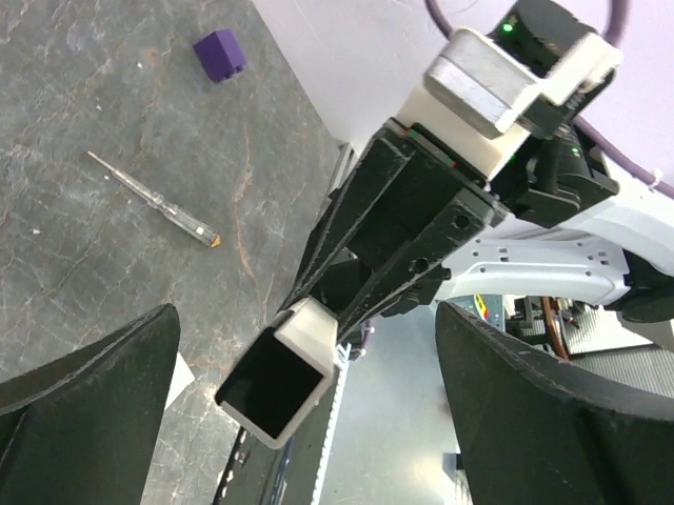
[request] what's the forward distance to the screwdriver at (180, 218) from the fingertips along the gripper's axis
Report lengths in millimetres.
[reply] 183
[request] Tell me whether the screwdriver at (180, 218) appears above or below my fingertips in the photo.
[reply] above
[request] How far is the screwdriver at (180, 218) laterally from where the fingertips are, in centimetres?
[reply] left: 10.5
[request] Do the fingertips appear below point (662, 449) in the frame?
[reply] no
